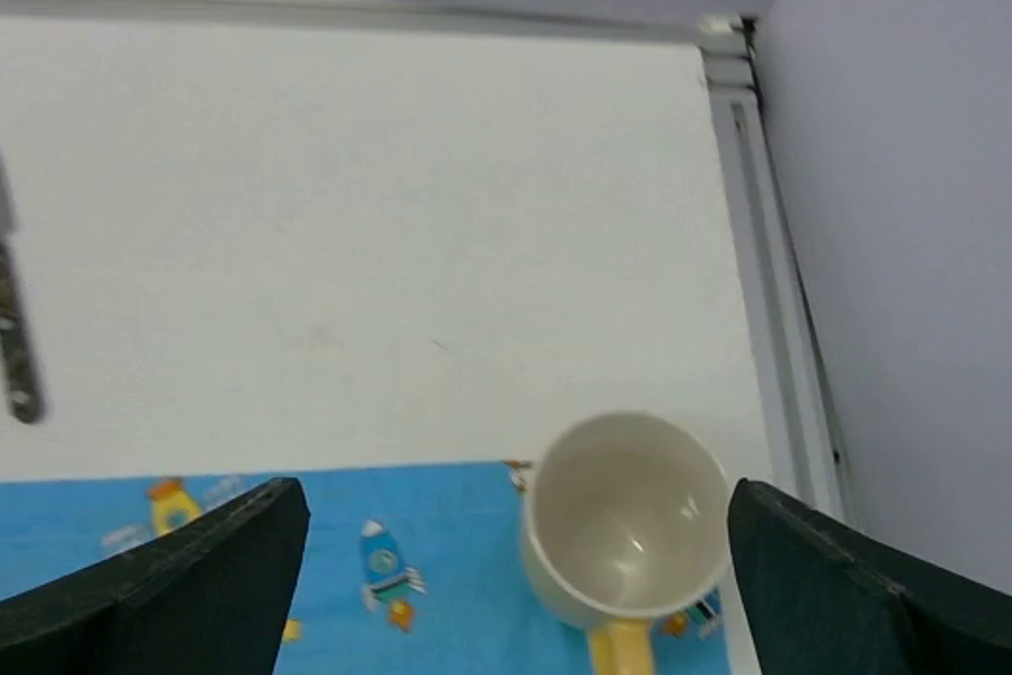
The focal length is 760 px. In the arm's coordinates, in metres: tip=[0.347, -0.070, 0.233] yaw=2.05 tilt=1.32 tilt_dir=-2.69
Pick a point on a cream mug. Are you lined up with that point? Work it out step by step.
Cream mug: pixel (627, 495)
Where the gripper would land, going straight down: (480, 650)
Gap right in the image ~ 0.066 m
Gap up in the image ~ 0.065 m
Image right, in the arm's axes = (cos(yaw), sin(yaw)) = (cos(2.05), sin(2.05)) = (-0.461, 0.887)
Image up, in the arm's axes = (-sin(yaw), cos(yaw)) = (-0.887, -0.461)
Move = gap right * image right + gap up * image up = 0.066 * (-0.461, 0.887) + 0.065 * (-0.887, -0.461) = (-0.088, 0.029) m
New position = tip + move = (0.347, -0.070) + (-0.088, 0.029) = (0.259, -0.041) m
Length of the move = sqrt((-0.088)**2 + 0.029**2) = 0.093 m
Lined up (within 0.02 m)? 0.093 >= 0.02, so no
